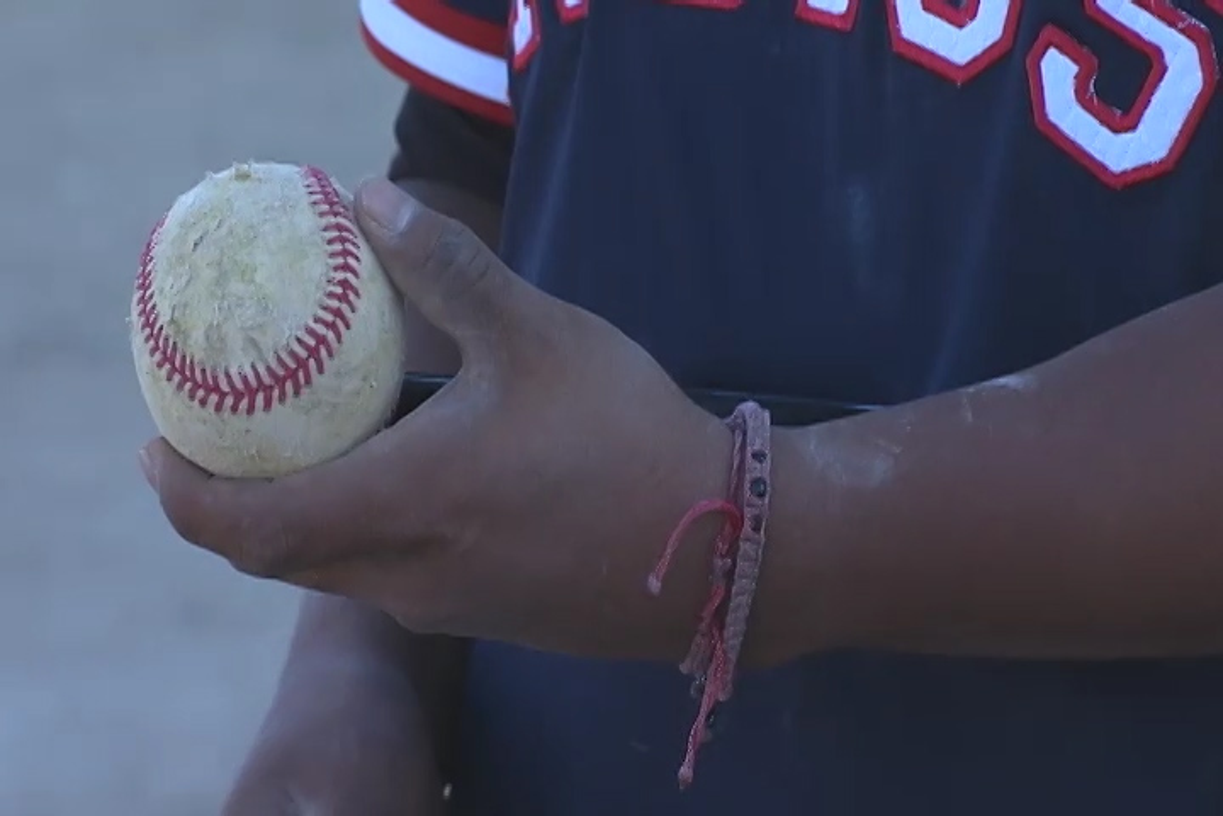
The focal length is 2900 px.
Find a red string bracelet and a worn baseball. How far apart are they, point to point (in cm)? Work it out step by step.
Red string bracelet: at (726, 573), depth ~ 66.4 cm
Worn baseball: at (264, 323), depth ~ 68.9 cm
Difference across the image ~ 12.3 cm
Depth difference = 68.9 - 66.4 = 2.5 cm
Straight-line distance = sqrt(difference across the image**2 + depth difference**2) = sqrt(12.3**2 + 2.5**2) = 12.6 cm
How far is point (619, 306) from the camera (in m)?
0.796
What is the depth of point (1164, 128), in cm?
70.5
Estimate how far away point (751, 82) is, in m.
0.767
